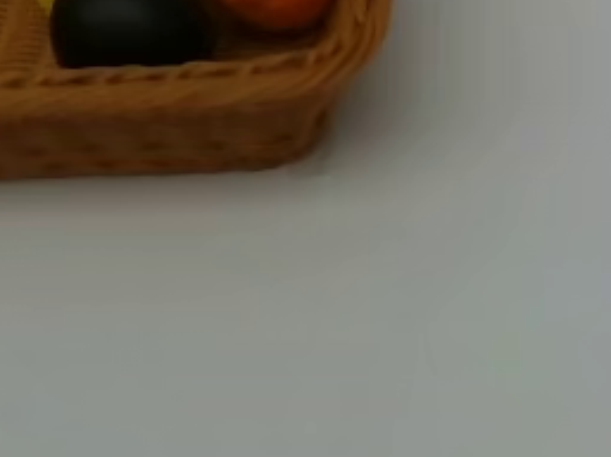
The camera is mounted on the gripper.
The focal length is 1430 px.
From where the picture was taken, the spot at pixel (445, 77) is about 59 centimetres away.
From where the picture was taken, the spot at pixel (167, 63) is about 56 centimetres away.
The camera is separated from the spot at pixel (498, 334) by 49 centimetres.
The spot at pixel (291, 208) has a depth from the camera of 55 centimetres.
The distance from the camera to the spot at pixel (488, 132) comes out to 57 centimetres.
From where the picture was taken, the spot at pixel (476, 41) is about 61 centimetres away.
From the viewpoint of this photo, the spot at pixel (108, 127) is 54 centimetres away.
